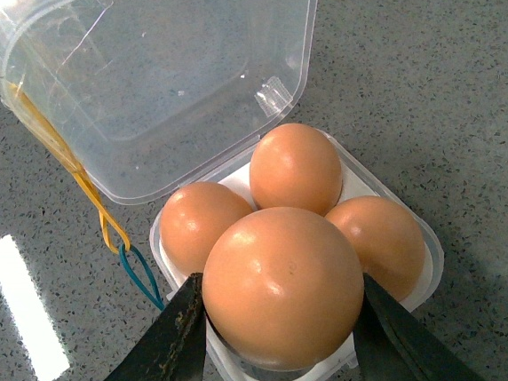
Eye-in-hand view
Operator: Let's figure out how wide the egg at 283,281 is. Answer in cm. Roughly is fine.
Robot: Around 4 cm, I'd say.
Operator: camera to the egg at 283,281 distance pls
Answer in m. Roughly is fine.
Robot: Looks like 0.08 m.
